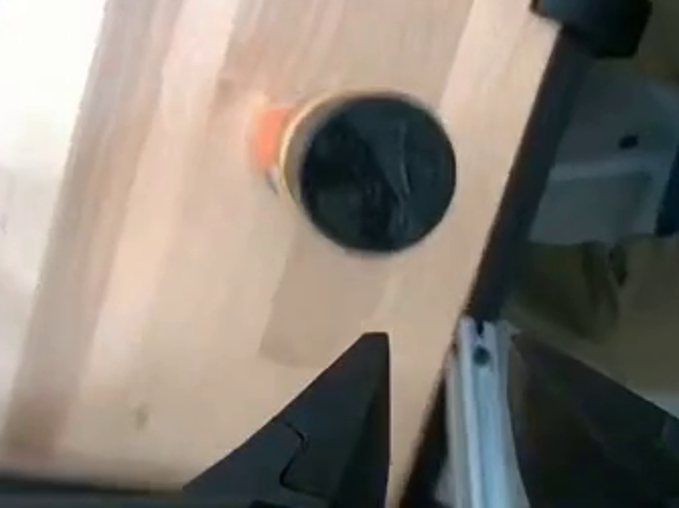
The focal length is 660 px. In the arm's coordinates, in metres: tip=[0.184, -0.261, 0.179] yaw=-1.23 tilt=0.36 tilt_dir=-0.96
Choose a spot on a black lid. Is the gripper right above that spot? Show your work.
Black lid: at (380, 166)
Spot straight below the gripper: (261, 195)
Error right in the image ~ 0.014 m
Error up in the image ~ 0.024 m
Image right, in the arm's axes = (cos(yaw), sin(yaw)) = (cos(-1.23), sin(-1.23)) = (0.334, -0.942)
Image up, in the arm's axes = (-sin(yaw), cos(yaw)) = (0.942, 0.334)
Move = error right * image right + error up * image up = 0.014 * (0.334, -0.942) + 0.024 * (0.942, 0.334) = (0.027, -0.005) m
Goal = tip + move = (0.184, -0.261) + (0.027, -0.005) = (0.211, -0.266) m
Distance to move = sqrt(0.027**2 + (-0.005)**2) = 0.027 m
Lined up (within 0.02 m)? 0.027 >= 0.02, so no
